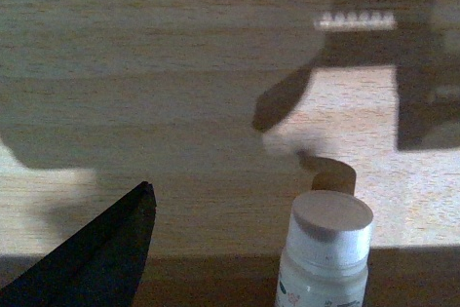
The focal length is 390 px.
> Can you tell me how I should move the hand, sideways, vertically and forward or back, to get to the bottle? Tell me briefly.
0.6 cm right, 2.8 cm down and 0.2 cm forward in the hand's frame.
